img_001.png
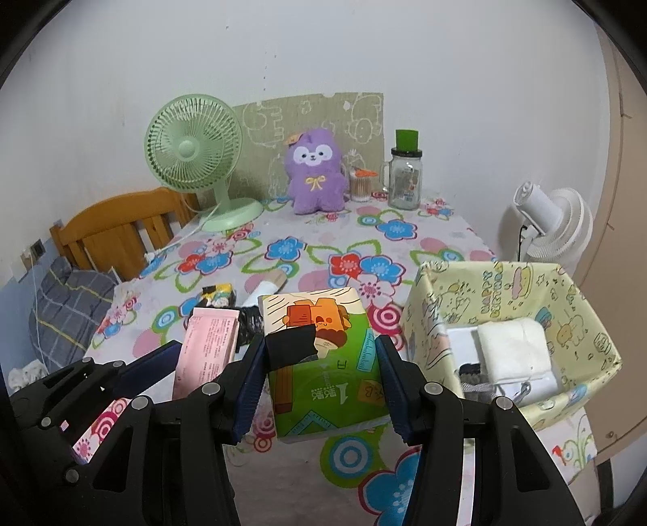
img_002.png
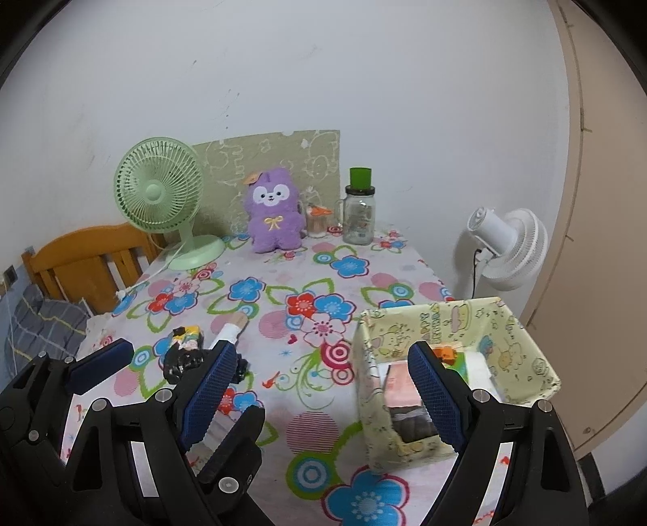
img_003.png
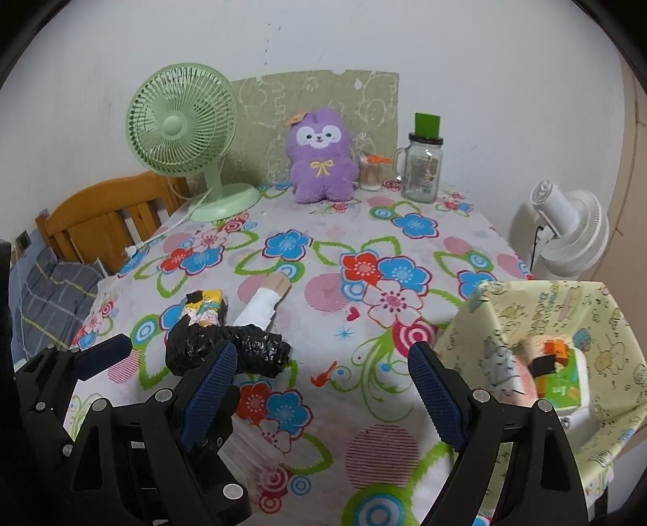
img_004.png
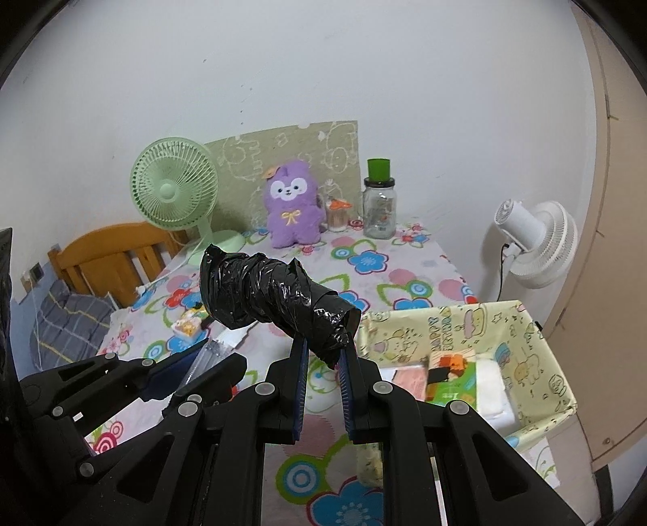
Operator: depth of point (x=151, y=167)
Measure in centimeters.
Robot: 39.2 cm or so.
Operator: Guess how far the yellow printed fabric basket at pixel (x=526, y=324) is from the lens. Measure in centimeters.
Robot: That's 20.0 cm.
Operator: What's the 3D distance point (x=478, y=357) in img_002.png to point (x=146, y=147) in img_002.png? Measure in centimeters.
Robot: Best guess: 66.2 cm.
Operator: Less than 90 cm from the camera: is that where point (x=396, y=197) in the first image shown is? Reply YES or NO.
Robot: YES.
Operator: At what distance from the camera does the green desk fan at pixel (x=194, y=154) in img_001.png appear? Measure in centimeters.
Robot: It's roughly 39.6 cm from the lens.
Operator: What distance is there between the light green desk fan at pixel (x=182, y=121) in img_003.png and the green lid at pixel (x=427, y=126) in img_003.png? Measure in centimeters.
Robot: It's about 43.6 cm.
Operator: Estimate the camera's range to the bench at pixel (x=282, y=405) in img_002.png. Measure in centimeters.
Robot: Maybe 26.8 cm.
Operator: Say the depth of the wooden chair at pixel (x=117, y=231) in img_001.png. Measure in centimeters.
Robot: 69.7 cm.
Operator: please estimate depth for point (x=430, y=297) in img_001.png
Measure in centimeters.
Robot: Close to 18.0 cm.
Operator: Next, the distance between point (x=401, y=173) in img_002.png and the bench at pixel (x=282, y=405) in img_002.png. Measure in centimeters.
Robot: Roughly 67.6 cm.
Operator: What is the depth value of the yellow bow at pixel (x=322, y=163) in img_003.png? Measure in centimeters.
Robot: Approximately 44.8 cm.
